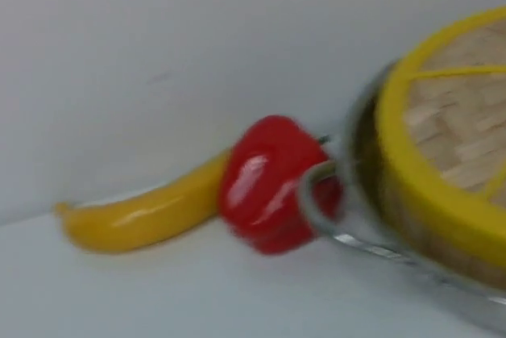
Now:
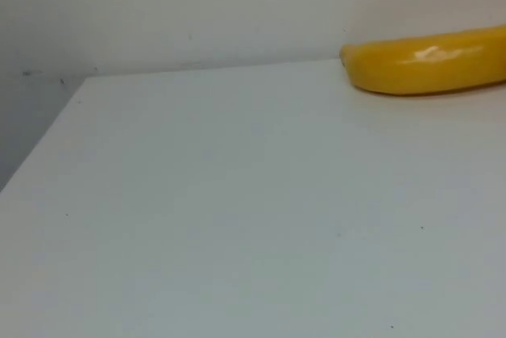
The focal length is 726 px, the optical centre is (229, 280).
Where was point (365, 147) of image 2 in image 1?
[98, 318]
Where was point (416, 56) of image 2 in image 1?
[125, 219]
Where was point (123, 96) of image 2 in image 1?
out of view
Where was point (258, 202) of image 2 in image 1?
out of view
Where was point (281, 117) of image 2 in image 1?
[16, 295]
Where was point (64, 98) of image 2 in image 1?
out of view
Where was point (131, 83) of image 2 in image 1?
out of view
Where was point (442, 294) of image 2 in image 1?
out of view
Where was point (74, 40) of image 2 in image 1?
out of view
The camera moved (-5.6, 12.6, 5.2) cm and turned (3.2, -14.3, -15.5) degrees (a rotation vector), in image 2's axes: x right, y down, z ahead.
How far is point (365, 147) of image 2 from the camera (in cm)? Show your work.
In image 1: (98, 318)
Lens distortion: small
Corrected for the turn = (98, 318) rotated by (-3.2, 14.3, 15.5) degrees = (268, 346)
Disparity in y = 346 - 147 = 199 px
Pixels from centre = 346 - 280 = 66 px
Depth = (focal length × move down - pixels from centre × move ahead) / disparity = (726 × 12.6 - 66 × 5.2) / 199 = (9147.6 - 343.2) / 199 = 8804.4 / 199 = 44.2 cm
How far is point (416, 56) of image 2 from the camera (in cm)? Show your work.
In image 1: (125, 219)
Lens distortion: small
Corrected for the turn = (125, 219) rotated by (-3.2, 14.3, 15.5) degrees = (320, 258)
Disparity in y = 258 - 56 = 202 px
Pixels from centre = 258 - 280 = -22 px
Depth = (focal length × move down - pixels from centre × move ahead) / disparity = (726 × 12.6 - (-22) × 5.2) / 202 = (9147.6 - (-114.4)) / 202 = 9262 / 202 = 45.9 cm
